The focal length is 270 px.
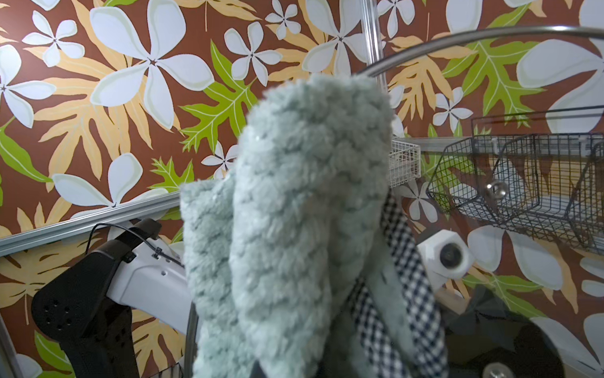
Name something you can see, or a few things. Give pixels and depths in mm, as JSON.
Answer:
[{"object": "cloth", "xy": [297, 209], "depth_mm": 68}]

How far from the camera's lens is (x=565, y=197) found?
0.513m

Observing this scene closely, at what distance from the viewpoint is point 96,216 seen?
21.48 inches

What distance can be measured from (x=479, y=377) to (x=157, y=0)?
0.752m

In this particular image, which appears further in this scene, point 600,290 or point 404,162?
point 404,162

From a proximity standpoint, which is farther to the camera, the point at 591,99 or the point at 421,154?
the point at 421,154

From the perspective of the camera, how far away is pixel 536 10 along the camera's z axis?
1.533ft

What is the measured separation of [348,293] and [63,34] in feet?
2.355

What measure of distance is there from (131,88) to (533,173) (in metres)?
0.833

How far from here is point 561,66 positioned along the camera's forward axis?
1.516ft

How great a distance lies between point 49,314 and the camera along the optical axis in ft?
0.902

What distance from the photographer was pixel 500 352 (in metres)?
0.148

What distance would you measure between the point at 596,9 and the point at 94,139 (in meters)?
0.891

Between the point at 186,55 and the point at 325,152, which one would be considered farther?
the point at 186,55

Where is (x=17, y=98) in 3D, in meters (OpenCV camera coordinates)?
(-0.553, -0.164, 0.481)

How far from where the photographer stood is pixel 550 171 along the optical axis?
520 mm

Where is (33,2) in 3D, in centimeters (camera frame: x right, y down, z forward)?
(-51.7, -33.5, 47.2)

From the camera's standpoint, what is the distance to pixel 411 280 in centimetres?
8.3
